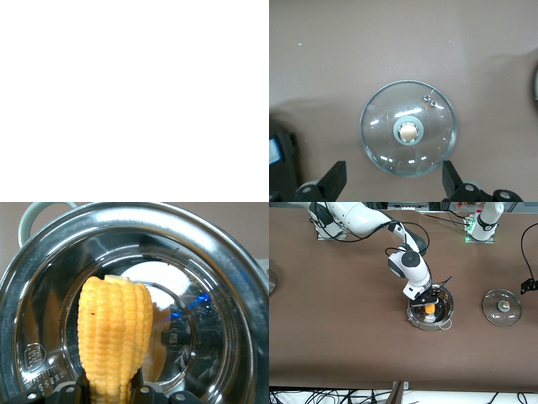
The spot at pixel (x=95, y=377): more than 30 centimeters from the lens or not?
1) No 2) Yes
1
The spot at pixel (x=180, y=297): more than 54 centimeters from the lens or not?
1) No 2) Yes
1
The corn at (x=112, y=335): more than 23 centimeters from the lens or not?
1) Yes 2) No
2
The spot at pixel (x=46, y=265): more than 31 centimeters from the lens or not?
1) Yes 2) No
2
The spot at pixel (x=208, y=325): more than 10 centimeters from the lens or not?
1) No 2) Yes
2
